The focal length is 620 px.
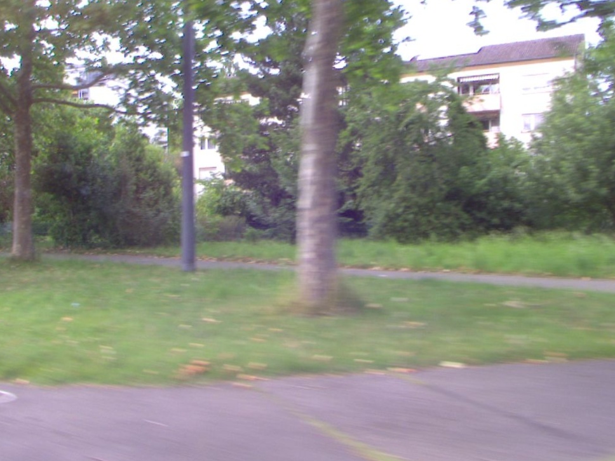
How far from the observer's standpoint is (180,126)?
1740cm

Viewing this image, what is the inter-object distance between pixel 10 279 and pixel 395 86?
31.2 ft

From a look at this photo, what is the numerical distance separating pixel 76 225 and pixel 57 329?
63.6ft

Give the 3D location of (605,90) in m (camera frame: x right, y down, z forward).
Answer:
(12.08, -5.46, 25.49)

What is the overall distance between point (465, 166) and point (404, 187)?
2.45m

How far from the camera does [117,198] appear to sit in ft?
82.0

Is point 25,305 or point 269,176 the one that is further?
point 269,176

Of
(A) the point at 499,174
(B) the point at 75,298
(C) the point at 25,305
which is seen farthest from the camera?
(A) the point at 499,174

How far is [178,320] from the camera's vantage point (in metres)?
7.77

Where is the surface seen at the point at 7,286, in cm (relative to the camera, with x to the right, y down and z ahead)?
(-606, 109, 1252)

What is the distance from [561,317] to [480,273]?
7.36 metres

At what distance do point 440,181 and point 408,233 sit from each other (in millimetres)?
2241

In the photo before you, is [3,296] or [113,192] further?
[113,192]

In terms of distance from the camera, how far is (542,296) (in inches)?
435

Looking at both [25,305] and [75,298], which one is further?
[75,298]

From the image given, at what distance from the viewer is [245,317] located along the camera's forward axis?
8.09m

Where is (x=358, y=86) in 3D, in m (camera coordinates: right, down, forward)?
(1.03, -2.81, 12.66)

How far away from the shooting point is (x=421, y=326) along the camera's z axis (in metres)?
7.48

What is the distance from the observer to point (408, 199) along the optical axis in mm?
23563

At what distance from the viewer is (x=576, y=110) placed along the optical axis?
2473 centimetres

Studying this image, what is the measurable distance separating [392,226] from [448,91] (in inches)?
201

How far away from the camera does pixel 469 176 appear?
23.3 meters

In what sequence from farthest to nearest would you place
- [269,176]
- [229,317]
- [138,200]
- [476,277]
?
[269,176], [138,200], [476,277], [229,317]
